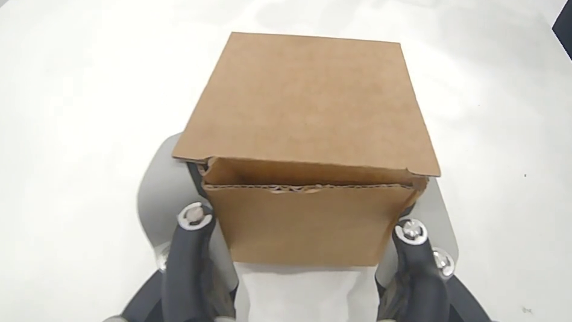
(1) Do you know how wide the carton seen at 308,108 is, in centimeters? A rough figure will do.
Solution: About 8 centimeters, judging by the image.
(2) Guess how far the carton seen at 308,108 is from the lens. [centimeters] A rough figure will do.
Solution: Around 11 centimeters.
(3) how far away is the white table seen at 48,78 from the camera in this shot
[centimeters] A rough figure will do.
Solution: The depth is 22 centimeters.
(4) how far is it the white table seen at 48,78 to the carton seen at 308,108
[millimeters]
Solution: roughly 243 millimeters
